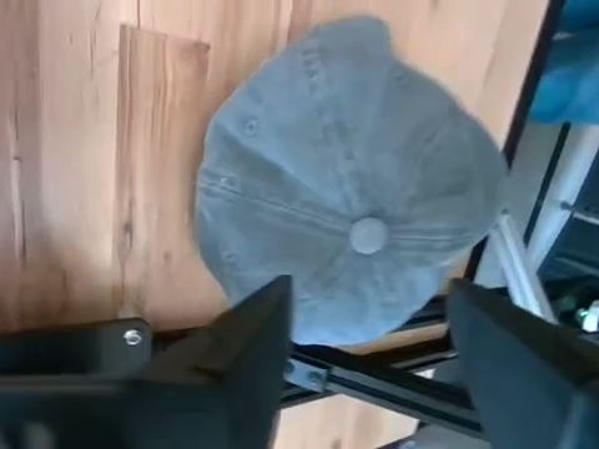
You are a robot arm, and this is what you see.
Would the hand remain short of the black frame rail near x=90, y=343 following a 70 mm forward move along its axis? yes
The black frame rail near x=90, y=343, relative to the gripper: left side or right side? left
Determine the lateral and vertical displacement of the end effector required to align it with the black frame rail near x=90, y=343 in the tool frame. left: 152 mm, down: 82 mm
